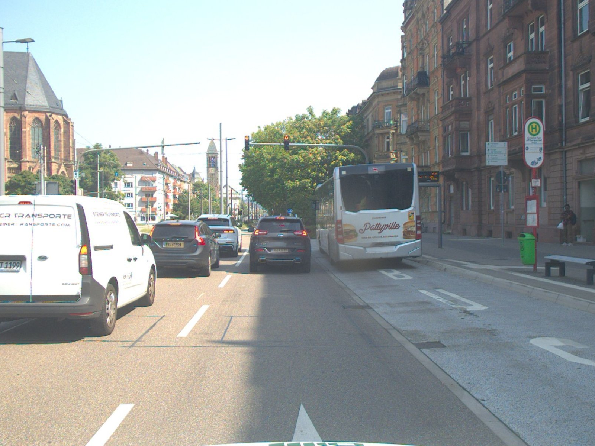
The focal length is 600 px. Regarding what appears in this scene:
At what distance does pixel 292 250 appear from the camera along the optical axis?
17.4 meters

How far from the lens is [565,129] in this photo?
27.5 m

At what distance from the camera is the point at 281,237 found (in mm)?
17213

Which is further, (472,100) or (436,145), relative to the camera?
(436,145)

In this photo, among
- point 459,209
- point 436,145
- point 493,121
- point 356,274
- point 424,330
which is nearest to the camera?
point 424,330

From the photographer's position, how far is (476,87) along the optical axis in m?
38.6

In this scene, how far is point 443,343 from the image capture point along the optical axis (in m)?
7.63

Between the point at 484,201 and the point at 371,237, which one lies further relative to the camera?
the point at 484,201

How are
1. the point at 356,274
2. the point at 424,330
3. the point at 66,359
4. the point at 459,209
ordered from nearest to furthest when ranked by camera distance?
the point at 66,359, the point at 424,330, the point at 356,274, the point at 459,209

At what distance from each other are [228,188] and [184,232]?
50.3 metres

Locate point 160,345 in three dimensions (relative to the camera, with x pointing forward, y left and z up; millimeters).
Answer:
(7382, 1693, -1441)

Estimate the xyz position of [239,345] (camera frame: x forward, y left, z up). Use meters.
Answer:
(7.46, 0.72, -1.45)

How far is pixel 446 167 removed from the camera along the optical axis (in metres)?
41.5

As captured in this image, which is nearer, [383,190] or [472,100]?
[383,190]

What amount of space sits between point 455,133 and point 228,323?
110ft

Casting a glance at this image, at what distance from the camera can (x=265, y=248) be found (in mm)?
17303

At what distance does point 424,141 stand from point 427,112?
2.45m

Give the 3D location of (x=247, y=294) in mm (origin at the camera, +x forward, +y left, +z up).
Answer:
(12741, 1052, -1440)

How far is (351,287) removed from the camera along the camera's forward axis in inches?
546

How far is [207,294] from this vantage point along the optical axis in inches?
493

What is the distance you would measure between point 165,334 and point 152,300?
2.66 meters

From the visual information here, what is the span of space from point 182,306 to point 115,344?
3443mm

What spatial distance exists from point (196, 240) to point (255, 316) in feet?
21.7
